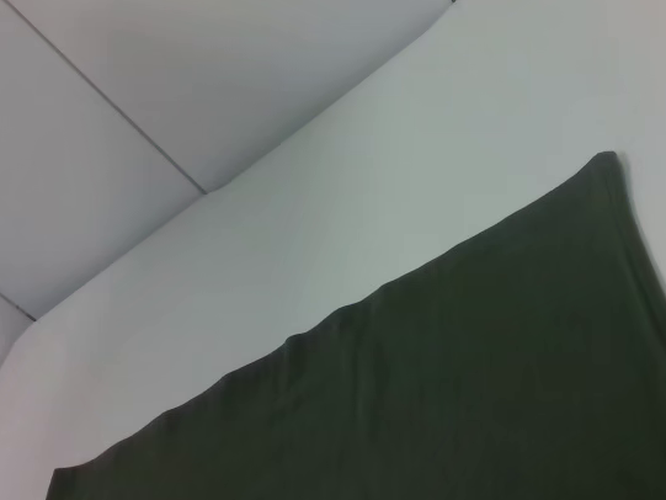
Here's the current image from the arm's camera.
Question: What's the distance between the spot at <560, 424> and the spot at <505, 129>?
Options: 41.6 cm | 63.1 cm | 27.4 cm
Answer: 27.4 cm

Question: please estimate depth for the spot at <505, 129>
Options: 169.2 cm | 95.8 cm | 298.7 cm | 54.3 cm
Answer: 54.3 cm

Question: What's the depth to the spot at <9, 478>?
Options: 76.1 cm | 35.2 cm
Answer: 76.1 cm

